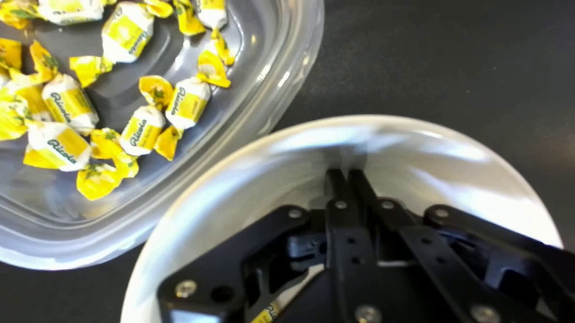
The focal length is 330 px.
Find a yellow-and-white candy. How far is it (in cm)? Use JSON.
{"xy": [56, 142], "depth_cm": 15.0}
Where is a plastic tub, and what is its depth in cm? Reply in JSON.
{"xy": [64, 232], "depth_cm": 15.3}
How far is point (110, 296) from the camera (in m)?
0.183
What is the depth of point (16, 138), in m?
0.157
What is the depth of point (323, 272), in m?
0.095
